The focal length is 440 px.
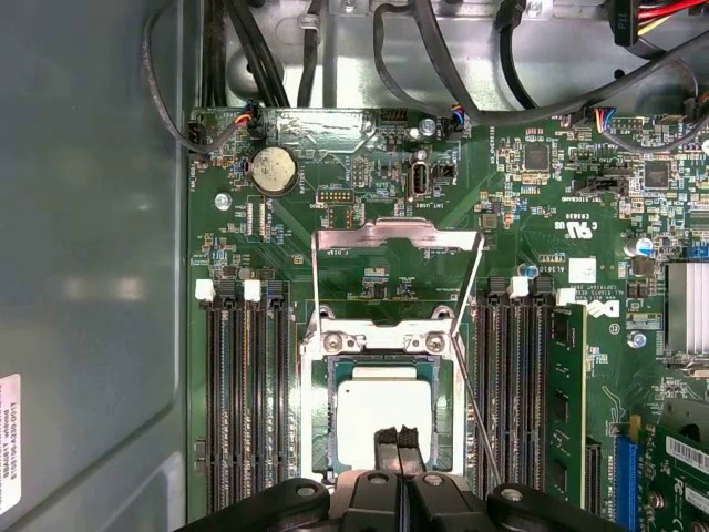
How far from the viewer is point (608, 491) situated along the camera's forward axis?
0.679ft

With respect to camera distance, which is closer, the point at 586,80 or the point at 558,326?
the point at 558,326

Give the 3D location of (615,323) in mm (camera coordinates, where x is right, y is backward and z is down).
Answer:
(125, -207, 23)

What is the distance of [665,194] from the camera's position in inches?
8.15

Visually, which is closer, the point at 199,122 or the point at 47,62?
the point at 47,62

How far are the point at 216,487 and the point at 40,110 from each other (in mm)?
168

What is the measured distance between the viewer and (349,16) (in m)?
0.217

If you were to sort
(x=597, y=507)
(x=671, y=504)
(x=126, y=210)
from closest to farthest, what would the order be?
(x=126, y=210) < (x=671, y=504) < (x=597, y=507)

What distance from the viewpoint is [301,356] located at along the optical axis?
0.662 feet

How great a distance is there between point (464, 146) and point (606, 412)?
143mm

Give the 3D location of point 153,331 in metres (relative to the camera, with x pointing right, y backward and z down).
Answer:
(-0.079, -0.173, 0.023)

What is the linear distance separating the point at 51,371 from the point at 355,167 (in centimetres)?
14.2

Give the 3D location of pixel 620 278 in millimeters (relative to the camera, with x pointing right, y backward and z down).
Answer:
(128, -207, 2)

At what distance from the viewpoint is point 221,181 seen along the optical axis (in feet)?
0.665

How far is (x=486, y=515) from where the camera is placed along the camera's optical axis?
0.314 feet

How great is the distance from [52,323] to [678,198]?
25.6cm

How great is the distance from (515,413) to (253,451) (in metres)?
0.122

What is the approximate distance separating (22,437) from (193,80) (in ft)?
0.555

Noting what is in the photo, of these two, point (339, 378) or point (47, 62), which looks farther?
point (339, 378)

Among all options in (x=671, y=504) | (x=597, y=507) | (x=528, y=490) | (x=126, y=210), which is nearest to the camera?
(x=528, y=490)

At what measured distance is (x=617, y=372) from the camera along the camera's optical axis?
0.207 metres

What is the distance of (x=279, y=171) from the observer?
0.198m

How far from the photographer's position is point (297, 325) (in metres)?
0.203
